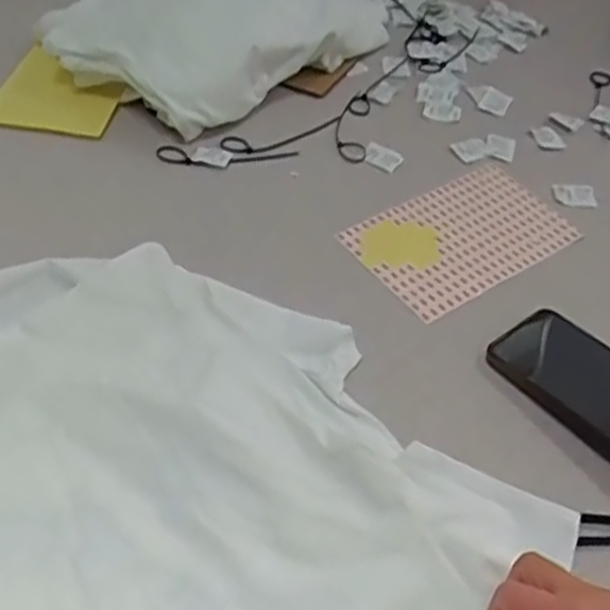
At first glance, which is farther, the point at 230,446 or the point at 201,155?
the point at 201,155

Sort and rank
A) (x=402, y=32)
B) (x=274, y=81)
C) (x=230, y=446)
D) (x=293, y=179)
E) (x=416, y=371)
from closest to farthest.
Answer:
(x=230, y=446) → (x=416, y=371) → (x=293, y=179) → (x=274, y=81) → (x=402, y=32)

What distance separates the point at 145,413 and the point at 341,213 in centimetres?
28.9

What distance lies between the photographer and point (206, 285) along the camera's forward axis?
620 mm

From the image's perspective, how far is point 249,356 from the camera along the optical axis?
0.580 m

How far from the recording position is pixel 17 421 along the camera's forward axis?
1.742 feet

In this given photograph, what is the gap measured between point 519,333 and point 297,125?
336mm

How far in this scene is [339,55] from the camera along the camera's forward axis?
87.2 centimetres

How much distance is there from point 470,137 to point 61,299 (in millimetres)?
455

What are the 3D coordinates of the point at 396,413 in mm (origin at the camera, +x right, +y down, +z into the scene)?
(67, 79, 566)

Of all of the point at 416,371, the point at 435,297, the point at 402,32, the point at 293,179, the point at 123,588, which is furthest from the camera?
the point at 402,32

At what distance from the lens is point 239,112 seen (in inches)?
31.46

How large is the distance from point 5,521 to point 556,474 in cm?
36.0

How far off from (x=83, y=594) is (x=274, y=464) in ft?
0.443

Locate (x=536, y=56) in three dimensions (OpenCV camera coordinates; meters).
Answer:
(0.284, -0.304, 0.939)

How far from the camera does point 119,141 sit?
774 mm

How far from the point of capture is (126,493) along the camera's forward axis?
50.2 centimetres

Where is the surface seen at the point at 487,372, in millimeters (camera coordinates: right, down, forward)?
(141, 52, 597)

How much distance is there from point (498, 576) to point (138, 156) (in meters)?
0.510

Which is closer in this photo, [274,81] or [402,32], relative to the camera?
[274,81]

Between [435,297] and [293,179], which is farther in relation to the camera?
[293,179]

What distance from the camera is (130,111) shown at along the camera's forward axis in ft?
2.621

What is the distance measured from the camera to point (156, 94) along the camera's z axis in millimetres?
756
